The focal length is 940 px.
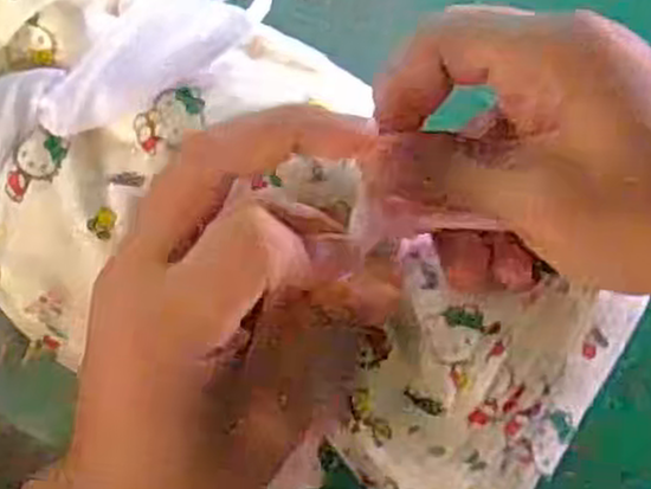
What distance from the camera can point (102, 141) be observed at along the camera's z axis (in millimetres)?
344

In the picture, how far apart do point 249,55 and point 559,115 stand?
0.118m

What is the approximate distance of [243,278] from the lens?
0.870 ft

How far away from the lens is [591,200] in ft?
0.954

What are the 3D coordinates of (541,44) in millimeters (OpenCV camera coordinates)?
(65, -61, 290)

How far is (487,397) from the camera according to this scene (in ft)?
1.049

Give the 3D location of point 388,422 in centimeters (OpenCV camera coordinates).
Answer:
(2.0, 5.9, 32.4)

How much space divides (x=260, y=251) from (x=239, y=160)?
2.9 centimetres

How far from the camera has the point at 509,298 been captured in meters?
0.316

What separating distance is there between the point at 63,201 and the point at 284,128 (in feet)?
0.336

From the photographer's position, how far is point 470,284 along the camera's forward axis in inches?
12.41

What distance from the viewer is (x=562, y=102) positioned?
0.289m

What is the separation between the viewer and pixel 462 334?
0.313 meters

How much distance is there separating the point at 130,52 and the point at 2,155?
6.4 centimetres

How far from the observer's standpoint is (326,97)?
1.140ft

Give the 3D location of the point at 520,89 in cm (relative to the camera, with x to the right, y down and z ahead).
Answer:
(5.9, -4.8, 29.3)
